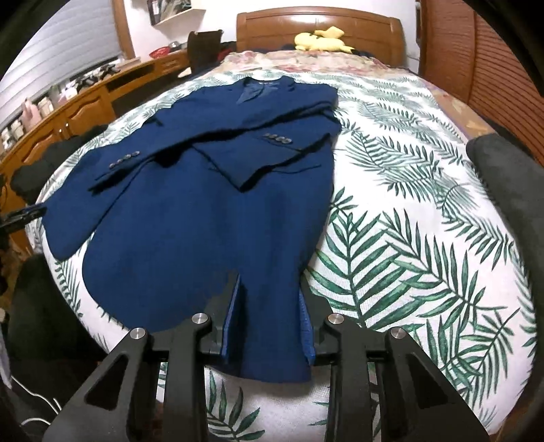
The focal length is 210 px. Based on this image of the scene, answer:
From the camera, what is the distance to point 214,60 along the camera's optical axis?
1227mm

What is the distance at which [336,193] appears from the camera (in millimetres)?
189

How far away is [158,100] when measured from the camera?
26.41 inches

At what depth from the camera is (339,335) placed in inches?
2.66

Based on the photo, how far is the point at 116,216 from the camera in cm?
18.3

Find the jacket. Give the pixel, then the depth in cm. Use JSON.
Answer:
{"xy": [210, 203], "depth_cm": 17.9}

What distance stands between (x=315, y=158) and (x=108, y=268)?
23.3cm

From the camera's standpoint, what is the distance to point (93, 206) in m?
0.204

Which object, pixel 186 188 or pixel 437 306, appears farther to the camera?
pixel 186 188

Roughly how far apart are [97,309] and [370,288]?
21.9 centimetres

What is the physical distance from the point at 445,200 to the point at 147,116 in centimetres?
70.0

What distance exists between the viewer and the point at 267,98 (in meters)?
0.431

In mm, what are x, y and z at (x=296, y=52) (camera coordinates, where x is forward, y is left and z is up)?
(1143, -219, 1276)

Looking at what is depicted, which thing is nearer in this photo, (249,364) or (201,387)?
(201,387)

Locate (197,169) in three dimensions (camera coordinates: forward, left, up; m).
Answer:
(0.217, 0.076, 0.062)

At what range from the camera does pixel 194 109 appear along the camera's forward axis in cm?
39.8

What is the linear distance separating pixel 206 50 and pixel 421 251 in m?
1.725

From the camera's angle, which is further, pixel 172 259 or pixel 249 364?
pixel 172 259
